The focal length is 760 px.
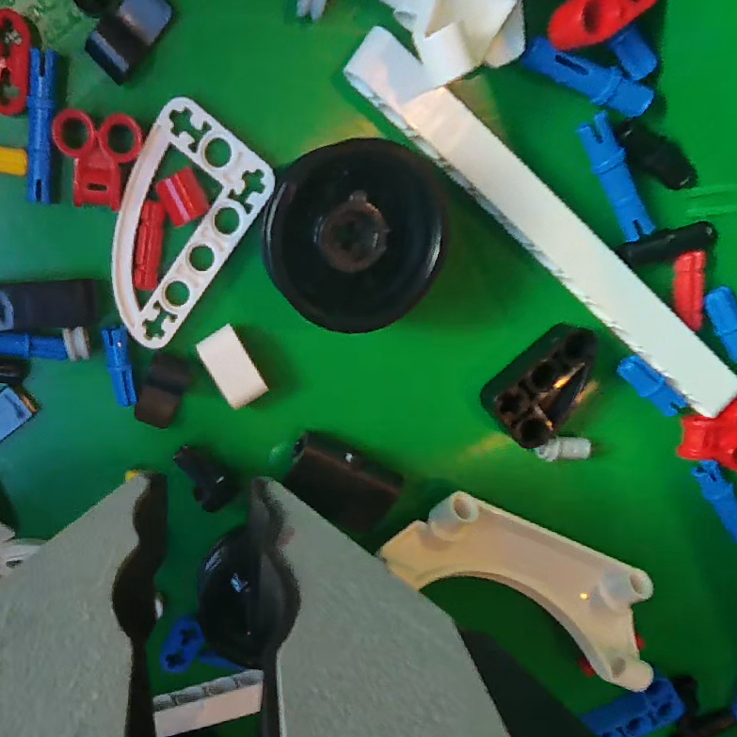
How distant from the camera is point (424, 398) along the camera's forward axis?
169mm

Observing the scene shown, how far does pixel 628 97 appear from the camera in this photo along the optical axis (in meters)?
0.161

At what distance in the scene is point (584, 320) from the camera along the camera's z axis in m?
0.174

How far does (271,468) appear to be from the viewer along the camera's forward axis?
165 millimetres

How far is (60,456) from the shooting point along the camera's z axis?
0.502 ft

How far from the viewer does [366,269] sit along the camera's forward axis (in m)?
0.149
